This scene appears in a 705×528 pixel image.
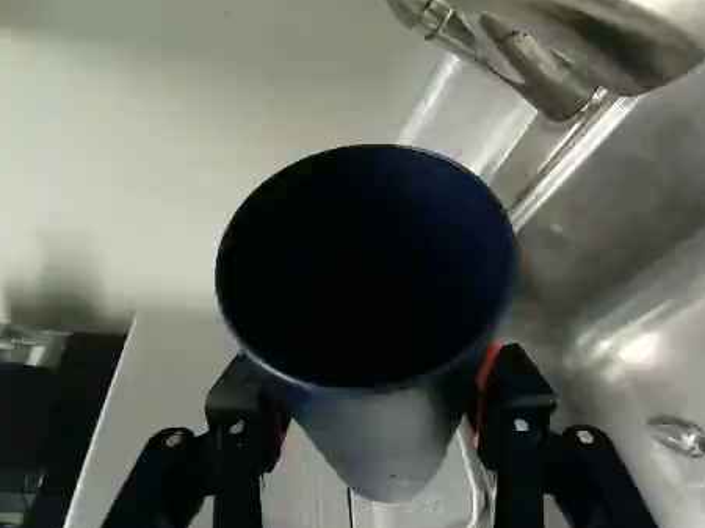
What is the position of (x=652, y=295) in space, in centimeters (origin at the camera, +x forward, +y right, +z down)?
(39.6, 33.5, 3.5)

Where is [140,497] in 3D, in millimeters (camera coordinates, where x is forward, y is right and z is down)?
(106, -58, 64)

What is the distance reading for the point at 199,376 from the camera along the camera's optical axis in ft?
1.648

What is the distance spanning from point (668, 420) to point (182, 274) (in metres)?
0.641

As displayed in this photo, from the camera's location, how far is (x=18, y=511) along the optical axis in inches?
16.26

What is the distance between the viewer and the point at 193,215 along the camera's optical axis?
1.670 feet

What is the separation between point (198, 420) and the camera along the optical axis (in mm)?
465

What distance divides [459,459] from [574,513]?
265mm

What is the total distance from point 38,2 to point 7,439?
1.391 ft

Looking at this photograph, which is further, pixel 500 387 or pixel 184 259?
pixel 184 259

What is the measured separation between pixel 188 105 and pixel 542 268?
0.419 metres

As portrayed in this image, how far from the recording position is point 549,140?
0.337m

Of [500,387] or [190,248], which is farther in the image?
[190,248]

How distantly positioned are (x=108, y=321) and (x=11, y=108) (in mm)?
357

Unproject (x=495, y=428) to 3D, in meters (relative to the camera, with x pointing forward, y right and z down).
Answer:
(0.122, 0.048, 0.055)

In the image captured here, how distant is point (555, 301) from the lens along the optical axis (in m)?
0.432

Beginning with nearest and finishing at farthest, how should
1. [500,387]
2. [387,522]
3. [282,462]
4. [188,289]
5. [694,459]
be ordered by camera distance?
1. [500,387]
2. [694,459]
3. [387,522]
4. [282,462]
5. [188,289]

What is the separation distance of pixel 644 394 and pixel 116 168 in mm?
653

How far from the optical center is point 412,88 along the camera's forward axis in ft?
1.353

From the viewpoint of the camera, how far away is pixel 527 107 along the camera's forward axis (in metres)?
0.390

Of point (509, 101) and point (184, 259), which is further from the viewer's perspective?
point (184, 259)

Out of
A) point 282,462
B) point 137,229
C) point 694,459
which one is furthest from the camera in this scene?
point 137,229

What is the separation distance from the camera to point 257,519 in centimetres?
9.9
